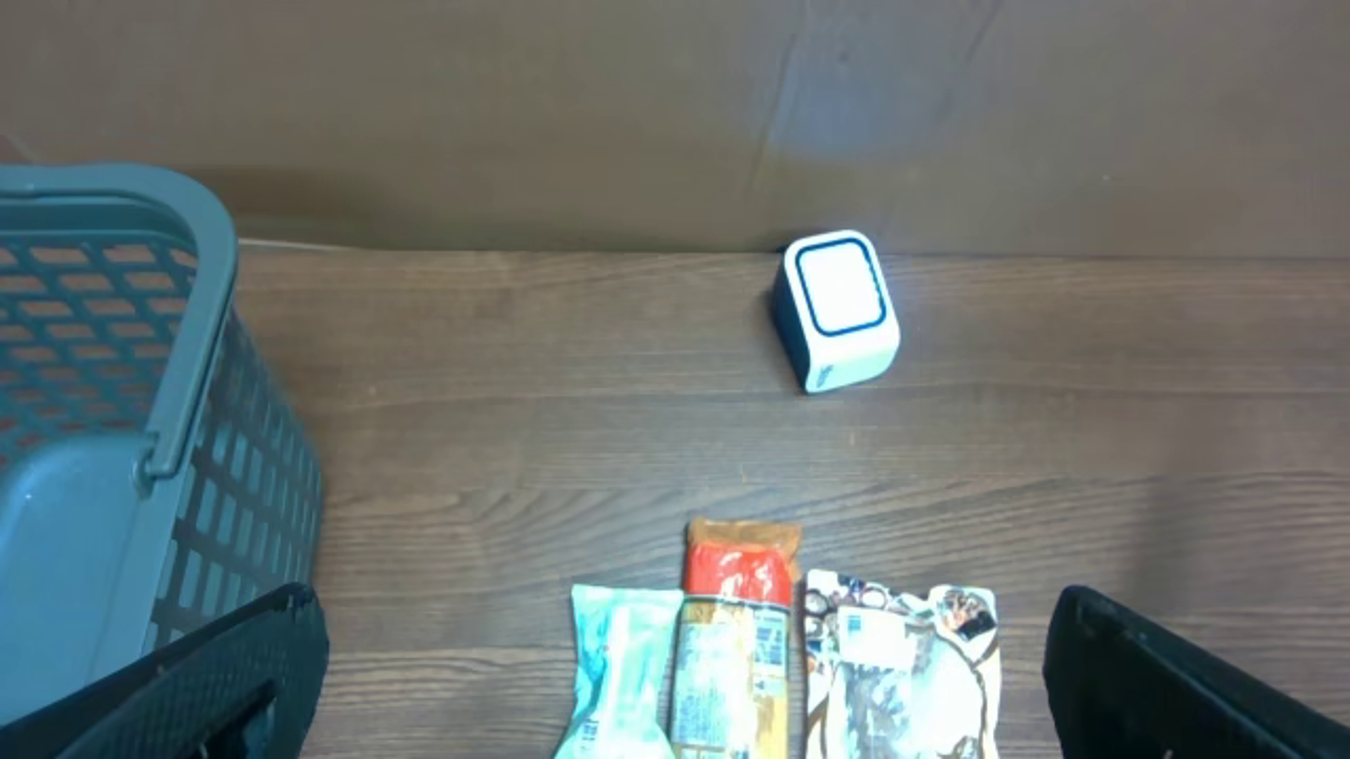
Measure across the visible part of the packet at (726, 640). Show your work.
Physical size ≈ 7.9 cm
Endpoints: (679, 638), (784, 643)
Size in the image = √((784 − 679)² + (643 − 638)²) = 105 px
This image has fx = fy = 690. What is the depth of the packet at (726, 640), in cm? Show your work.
Depth = focal length × physical size ÷ size in the image = 690 × 7.9 ÷ 105 = 51.9 cm
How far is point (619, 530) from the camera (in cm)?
56.9
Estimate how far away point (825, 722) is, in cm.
50.0
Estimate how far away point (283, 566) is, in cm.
44.7
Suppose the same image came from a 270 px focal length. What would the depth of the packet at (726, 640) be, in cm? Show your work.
Depth = focal length × physical size ÷ size in the image = 270 × 7.9 ÷ 105 = 20.3 cm
